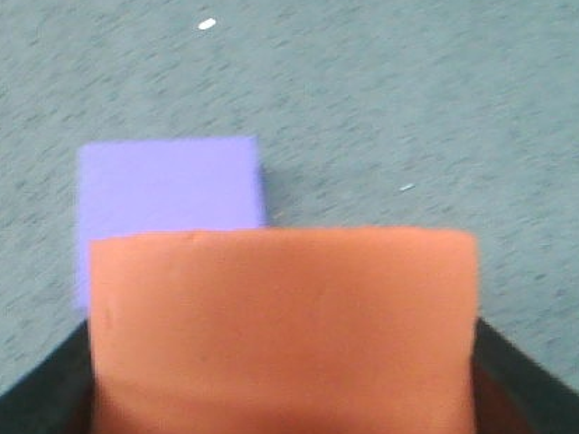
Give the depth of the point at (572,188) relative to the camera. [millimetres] 312 millimetres
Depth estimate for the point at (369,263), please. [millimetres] 97 millimetres
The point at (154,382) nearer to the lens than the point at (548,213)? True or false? True
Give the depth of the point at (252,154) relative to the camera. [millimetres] 241 millimetres
